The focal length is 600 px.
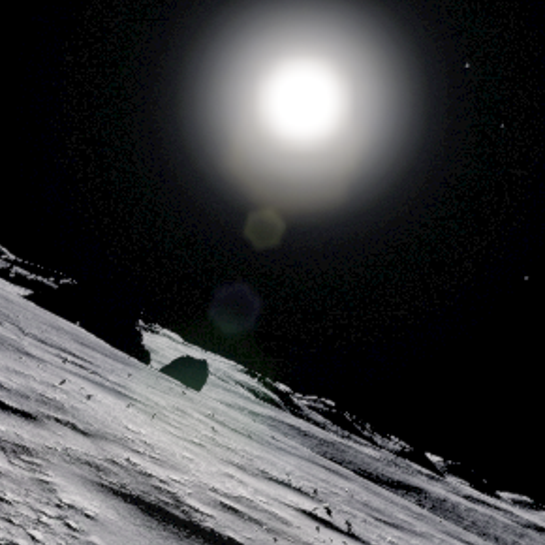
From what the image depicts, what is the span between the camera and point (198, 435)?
19.1 feet

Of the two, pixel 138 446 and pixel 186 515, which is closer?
pixel 186 515

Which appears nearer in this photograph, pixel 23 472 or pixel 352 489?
pixel 23 472

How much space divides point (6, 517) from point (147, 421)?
3.34 metres

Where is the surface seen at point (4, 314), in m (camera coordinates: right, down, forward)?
(-4.36, 0.71, 9.60)

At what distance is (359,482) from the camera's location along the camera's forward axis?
369 inches

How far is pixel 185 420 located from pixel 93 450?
3.64 meters

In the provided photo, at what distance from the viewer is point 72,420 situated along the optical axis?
3.62 m

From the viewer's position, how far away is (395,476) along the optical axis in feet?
249

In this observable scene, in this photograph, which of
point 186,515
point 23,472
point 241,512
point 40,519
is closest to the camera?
point 40,519

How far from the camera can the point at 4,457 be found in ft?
7.58

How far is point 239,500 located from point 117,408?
6.04 feet

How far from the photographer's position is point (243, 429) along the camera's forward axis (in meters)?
8.94

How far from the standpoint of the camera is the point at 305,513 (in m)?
4.17

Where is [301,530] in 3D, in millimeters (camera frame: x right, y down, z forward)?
(159, 1500, 3503)

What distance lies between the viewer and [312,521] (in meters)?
4.01

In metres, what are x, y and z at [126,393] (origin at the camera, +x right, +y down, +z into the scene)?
(-1.61, 1.34, 6.55)

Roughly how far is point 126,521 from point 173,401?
20.2 ft

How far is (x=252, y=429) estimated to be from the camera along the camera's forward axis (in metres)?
9.74

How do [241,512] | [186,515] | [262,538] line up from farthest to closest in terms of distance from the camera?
[241,512] → [262,538] → [186,515]

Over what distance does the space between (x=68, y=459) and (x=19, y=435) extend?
0.86ft

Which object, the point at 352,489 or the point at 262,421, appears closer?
the point at 352,489

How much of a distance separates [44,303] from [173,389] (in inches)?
1361
